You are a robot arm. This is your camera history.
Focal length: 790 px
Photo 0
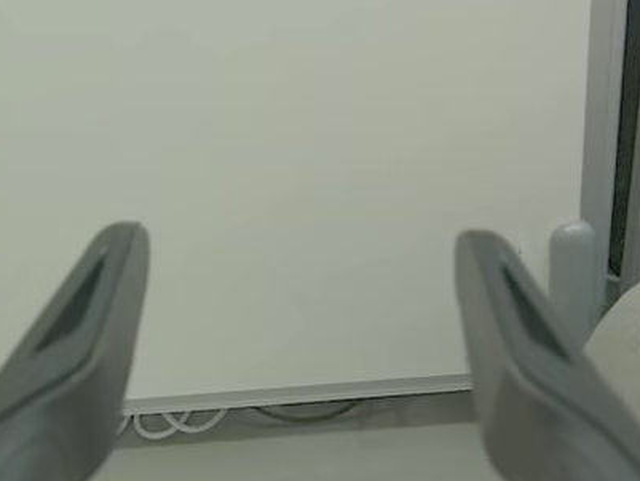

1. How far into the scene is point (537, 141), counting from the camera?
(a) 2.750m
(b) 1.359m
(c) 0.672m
(c) 0.672m
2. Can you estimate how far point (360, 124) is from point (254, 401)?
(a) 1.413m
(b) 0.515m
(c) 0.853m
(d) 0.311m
(d) 0.311m
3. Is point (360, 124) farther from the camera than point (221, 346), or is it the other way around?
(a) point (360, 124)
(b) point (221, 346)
(b) point (221, 346)
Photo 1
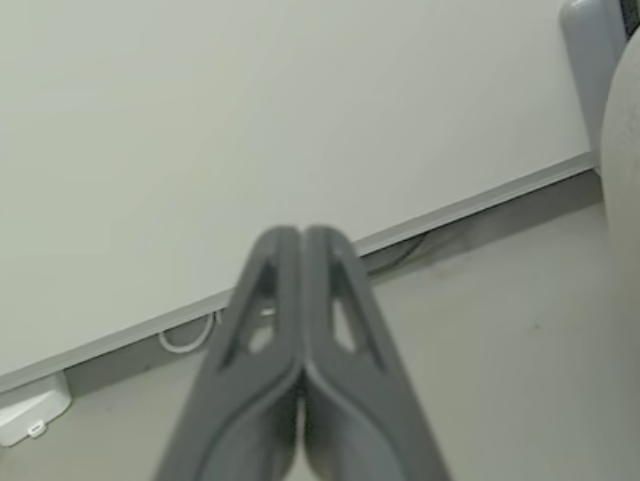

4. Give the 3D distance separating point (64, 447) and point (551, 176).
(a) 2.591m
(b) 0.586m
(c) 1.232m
(b) 0.586m
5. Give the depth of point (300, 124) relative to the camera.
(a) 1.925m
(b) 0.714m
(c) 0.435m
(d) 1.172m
(b) 0.714m
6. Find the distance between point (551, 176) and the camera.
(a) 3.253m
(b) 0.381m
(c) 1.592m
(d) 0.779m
(d) 0.779m
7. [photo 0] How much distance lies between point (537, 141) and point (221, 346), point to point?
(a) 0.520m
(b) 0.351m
(b) 0.351m
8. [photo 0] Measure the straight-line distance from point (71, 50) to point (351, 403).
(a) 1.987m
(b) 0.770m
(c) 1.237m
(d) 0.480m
(d) 0.480m
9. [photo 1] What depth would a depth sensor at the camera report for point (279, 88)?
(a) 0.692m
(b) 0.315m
(a) 0.692m
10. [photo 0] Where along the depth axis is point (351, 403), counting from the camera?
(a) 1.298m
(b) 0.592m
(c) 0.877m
(c) 0.877m
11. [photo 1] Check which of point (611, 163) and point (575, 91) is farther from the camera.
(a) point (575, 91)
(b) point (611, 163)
(a) point (575, 91)
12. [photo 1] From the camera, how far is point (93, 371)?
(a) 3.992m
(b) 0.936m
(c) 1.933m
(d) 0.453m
(b) 0.936m
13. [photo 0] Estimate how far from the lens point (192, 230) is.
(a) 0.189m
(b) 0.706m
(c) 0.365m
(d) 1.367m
(b) 0.706m
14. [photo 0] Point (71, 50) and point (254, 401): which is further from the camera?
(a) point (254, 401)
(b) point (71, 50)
(a) point (254, 401)
